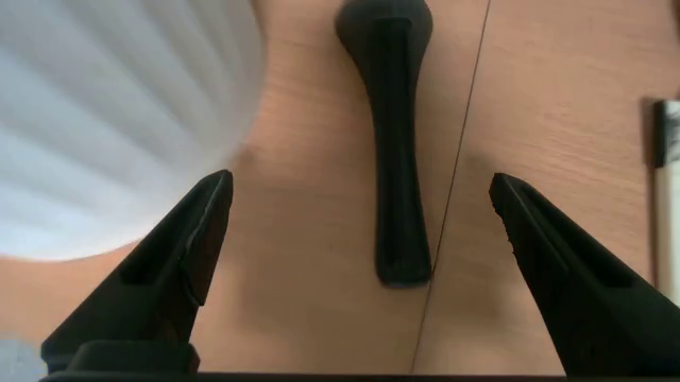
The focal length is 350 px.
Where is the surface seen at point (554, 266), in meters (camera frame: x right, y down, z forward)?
(0.056, 0.020, 0.090)

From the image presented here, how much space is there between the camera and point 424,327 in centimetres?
15.5

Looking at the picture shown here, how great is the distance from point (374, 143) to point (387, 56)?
44 millimetres

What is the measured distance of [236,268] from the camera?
164mm

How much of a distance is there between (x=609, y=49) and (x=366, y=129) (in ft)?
0.47

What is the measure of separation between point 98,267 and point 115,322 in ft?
0.40

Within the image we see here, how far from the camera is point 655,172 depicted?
0.18 m

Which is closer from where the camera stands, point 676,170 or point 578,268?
point 578,268

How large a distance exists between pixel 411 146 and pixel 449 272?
6.2 centimetres

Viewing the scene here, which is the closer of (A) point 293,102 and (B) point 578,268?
(B) point 578,268

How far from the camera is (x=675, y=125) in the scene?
170 millimetres

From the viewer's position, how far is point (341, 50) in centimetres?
20.2

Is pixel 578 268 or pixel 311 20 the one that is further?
pixel 311 20

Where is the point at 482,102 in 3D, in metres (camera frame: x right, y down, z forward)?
(0.081, -0.049, 0.194)

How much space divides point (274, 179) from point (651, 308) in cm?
14.8

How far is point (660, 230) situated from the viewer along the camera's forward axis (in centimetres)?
15.9

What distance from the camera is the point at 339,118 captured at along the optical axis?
0.630 feet

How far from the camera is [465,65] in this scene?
19.7cm

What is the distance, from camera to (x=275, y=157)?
7.18 inches

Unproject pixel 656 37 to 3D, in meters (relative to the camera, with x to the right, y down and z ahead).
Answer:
(0.177, -0.085, 0.192)

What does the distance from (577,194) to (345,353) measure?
0.461 feet
